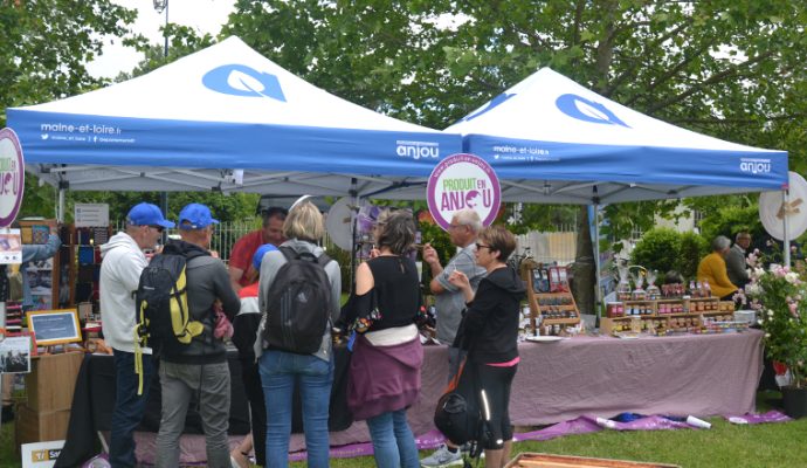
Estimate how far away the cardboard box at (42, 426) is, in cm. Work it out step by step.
Edges: (14, 424), (68, 424)
True span ≈ 31.0 cm
Apparent span = 68 - 14 = 54 px
Focal length ≈ 780 px
Distance = focal length × true span / apparent span = 780 × 31.0 / 54 = 447.8 cm
